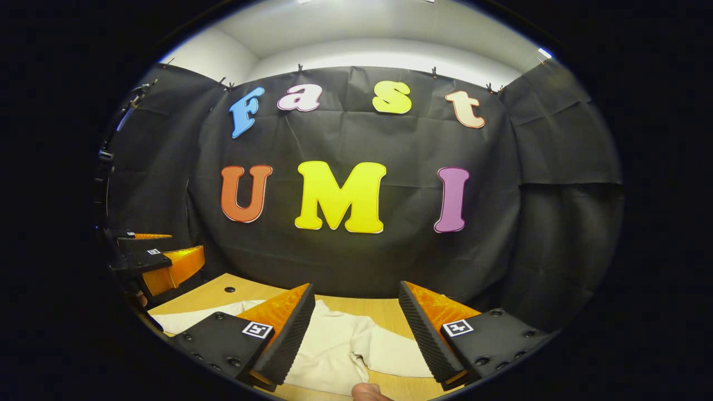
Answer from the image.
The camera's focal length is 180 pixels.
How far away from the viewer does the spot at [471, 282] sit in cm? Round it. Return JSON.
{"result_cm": 72}

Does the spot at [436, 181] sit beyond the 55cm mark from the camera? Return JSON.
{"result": true}

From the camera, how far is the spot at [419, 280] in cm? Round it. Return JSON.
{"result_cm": 74}

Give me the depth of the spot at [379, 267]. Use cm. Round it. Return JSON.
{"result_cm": 74}

